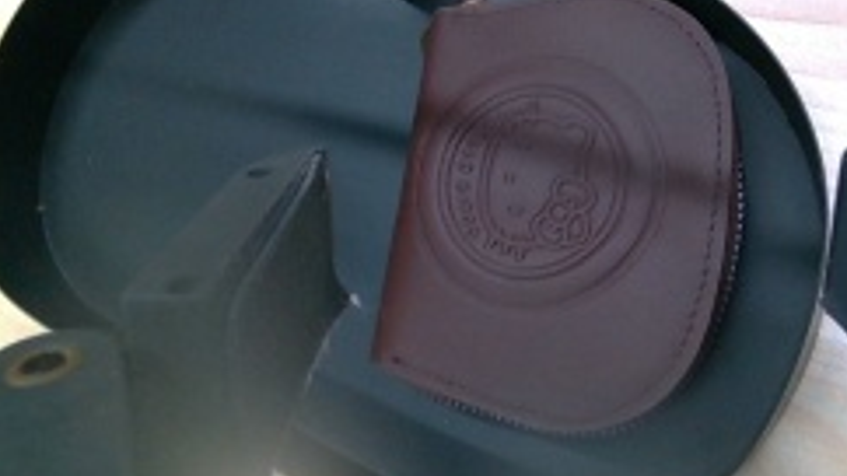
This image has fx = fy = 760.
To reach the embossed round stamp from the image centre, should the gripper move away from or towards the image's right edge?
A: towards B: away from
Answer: A
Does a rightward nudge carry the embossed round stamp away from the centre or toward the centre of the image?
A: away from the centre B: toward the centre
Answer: A
